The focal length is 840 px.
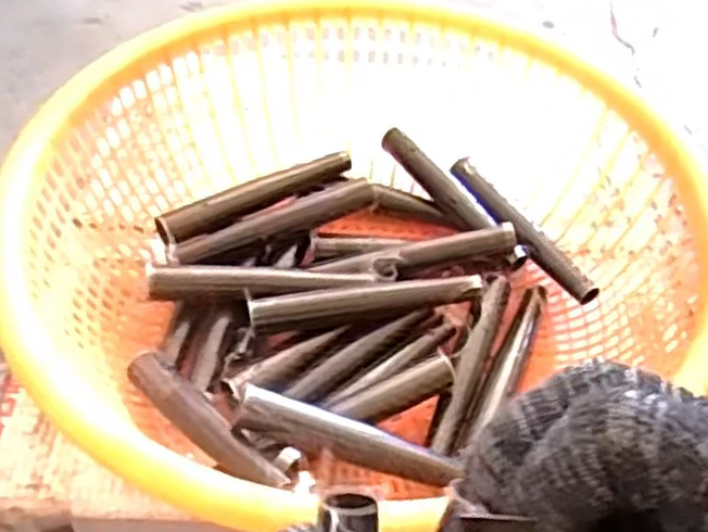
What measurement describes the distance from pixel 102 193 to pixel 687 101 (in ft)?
3.020

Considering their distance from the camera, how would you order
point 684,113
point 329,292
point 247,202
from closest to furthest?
point 329,292 → point 247,202 → point 684,113

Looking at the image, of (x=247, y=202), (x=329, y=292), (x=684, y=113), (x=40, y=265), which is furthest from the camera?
(x=684, y=113)

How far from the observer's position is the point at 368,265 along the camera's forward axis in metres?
0.544

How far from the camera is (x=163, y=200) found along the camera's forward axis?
59.5cm

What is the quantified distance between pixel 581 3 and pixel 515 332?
97.4cm

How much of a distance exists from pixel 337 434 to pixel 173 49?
292 mm

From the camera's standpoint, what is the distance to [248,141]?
2.079 ft

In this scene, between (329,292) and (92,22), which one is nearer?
(329,292)

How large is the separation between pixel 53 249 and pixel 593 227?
35.4cm

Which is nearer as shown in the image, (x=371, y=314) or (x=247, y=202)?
(x=371, y=314)

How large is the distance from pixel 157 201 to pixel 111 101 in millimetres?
80

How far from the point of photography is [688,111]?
1171mm

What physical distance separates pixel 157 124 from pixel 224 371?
0.598ft

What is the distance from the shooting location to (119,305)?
54.6 centimetres

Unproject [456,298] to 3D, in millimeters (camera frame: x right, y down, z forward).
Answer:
(65, 20, 527)

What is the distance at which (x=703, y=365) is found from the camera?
0.405m

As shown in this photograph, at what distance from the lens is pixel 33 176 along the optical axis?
48.0 cm

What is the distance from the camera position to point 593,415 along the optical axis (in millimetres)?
192

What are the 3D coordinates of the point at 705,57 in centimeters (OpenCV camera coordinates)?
(53.3, -31.7, 126.5)

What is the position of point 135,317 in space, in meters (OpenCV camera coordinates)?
(-0.145, 0.034, 0.558)

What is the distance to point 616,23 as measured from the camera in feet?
4.281

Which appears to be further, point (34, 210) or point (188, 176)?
point (188, 176)
